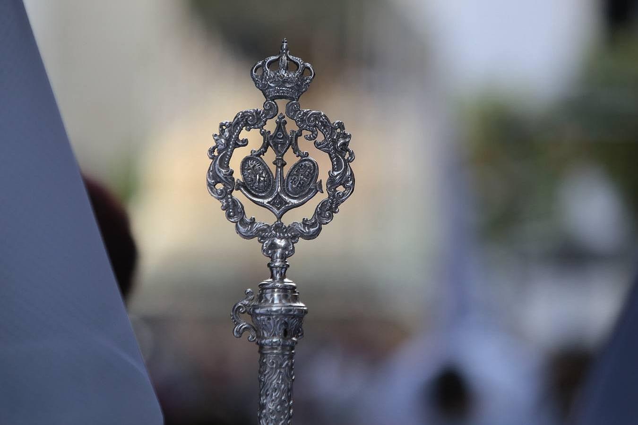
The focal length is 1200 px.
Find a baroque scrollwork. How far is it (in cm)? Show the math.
Pixel: (240, 321)
Endpoints: (246, 289), (248, 339)
Span in the image = sqrt((248 - 246)**2 + (339 - 289)**2) = 50 px
True span ~ 4.7 cm
Depth = focal length * true span / span in the image = 1200 * 4.7 / 50 = 112.8 cm
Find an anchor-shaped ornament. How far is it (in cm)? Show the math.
Pixel: (278, 184)
Endpoints: (279, 114), (279, 219)
Span in the image = 219 - 114 = 105 px
True span ~ 9.9 cm
Depth = focal length * true span / span in the image = 1200 * 9.9 / 105 = 113.1 cm
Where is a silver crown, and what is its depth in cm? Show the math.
Pixel: (282, 76)
Endpoints: (251, 76), (314, 75)
Span in the image = sqrt((314 - 251)**2 + (76 - 75)**2) = 63 px
True span ~ 6.0 cm
Depth = focal length * true span / span in the image = 1200 * 6.0 / 63 = 114.3 cm
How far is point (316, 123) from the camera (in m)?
1.131
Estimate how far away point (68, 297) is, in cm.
97.7
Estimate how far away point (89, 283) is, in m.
0.989
